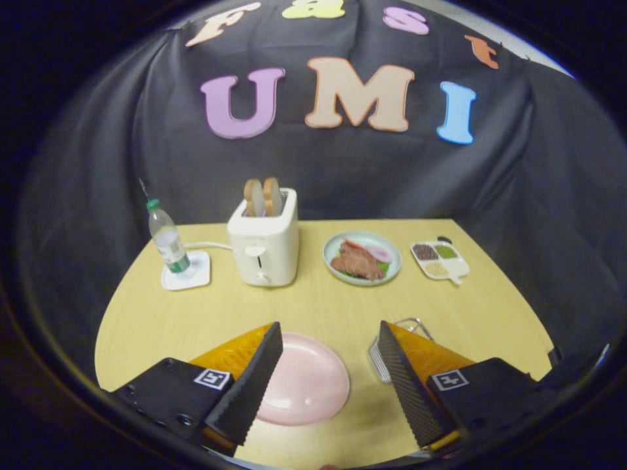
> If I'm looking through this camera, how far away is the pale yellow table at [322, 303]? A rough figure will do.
42 centimeters
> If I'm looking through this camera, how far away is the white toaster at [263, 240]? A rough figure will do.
38 centimeters
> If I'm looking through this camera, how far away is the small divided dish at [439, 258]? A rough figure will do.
53 centimeters
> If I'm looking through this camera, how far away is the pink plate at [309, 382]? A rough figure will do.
26 centimeters
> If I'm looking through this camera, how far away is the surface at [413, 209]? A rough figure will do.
78 centimeters
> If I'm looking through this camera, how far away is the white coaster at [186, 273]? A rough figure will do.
45 centimeters
